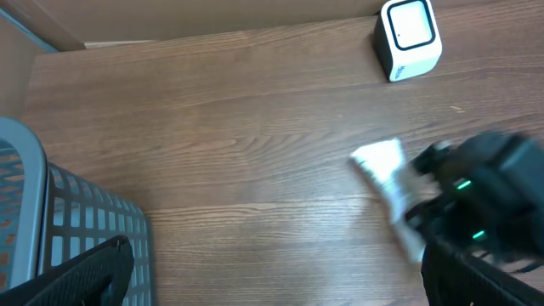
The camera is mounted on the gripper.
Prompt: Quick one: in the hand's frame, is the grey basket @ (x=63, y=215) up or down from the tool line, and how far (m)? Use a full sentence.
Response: For the arm to point straight at the grey basket @ (x=63, y=215), its up/down shift in the end effector's frame is 0.101 m down.

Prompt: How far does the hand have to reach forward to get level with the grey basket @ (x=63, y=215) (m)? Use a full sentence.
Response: For the fingertips to be even with the grey basket @ (x=63, y=215), the arm must advance 0.144 m.

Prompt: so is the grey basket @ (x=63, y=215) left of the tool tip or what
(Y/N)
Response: Y

